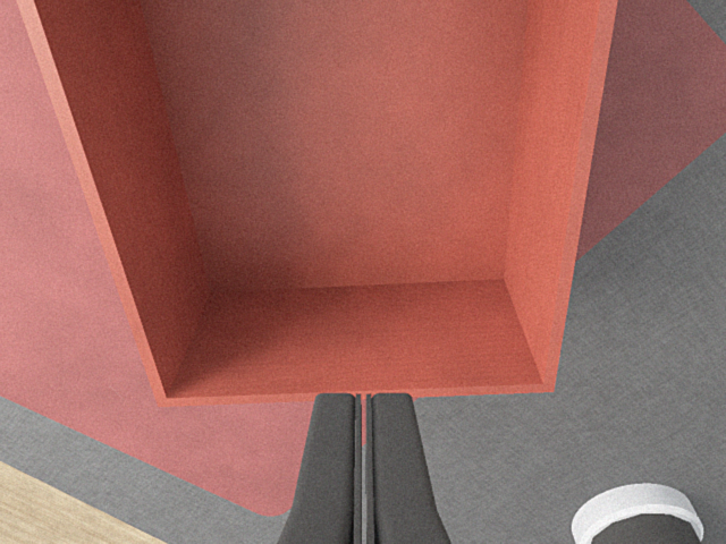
[request] Is the bin at pixel (x=332, y=185) less than 20 cm out from the lens?
[reply] no
[request] i need the depth for the surface at (x=70, y=161)
[reply] about 28.5 cm
[request] If I'm looking through this camera, how far away is the surface at (x=492, y=351)?
[reply] about 26.5 cm
[request] Tell me the distance from the viewpoint to the surface at (x=289, y=422).
[reply] about 38.2 cm
[request] Estimate how far from the lens the surface at (x=602, y=215) is.
[reply] about 29.9 cm
[request] How far away does the surface at (x=114, y=62) sit from the point where this was shot?
[reply] about 21.6 cm
